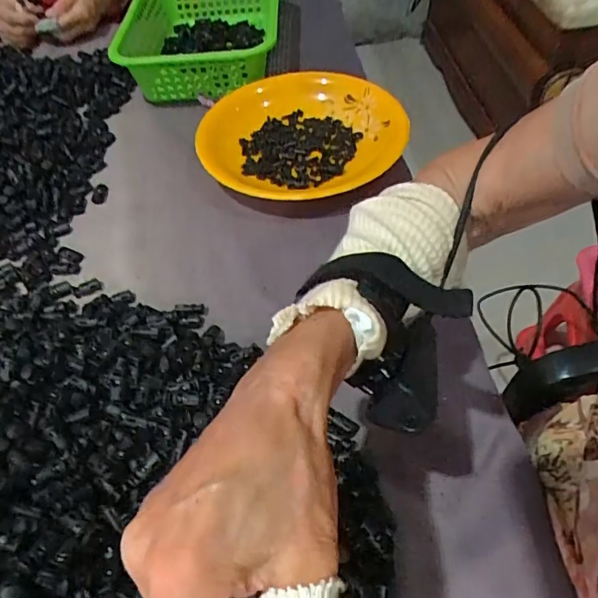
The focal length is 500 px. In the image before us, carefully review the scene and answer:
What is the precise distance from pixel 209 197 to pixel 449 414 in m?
0.353

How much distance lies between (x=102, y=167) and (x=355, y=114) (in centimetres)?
32.9

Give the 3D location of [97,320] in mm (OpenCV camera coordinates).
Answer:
(-181, 19, 447)

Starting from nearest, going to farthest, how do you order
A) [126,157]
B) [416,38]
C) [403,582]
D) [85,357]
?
[403,582] < [85,357] < [126,157] < [416,38]

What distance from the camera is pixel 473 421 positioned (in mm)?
391

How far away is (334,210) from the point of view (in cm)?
54.6

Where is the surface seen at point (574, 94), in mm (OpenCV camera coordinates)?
(141, -104, 254)

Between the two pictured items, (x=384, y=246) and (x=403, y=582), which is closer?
(x=384, y=246)

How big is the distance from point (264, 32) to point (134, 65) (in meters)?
0.252

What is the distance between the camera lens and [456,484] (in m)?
0.363

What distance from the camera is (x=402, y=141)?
58.4cm

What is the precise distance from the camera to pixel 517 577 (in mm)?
328

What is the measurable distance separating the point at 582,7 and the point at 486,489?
3.077 feet

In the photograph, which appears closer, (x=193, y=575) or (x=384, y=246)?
(x=193, y=575)

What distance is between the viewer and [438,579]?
328 mm

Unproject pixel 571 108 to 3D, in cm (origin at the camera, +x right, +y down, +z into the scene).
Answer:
(13.9, -9.7, 25.4)

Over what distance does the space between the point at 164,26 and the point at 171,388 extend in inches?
25.71

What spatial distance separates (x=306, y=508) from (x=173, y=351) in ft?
0.903

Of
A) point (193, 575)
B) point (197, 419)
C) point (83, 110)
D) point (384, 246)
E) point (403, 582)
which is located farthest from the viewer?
point (83, 110)

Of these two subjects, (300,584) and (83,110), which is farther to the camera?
(83,110)

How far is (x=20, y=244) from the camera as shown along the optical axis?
548 mm

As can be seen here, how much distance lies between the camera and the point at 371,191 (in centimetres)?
54.5

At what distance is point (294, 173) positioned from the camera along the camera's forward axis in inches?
23.18
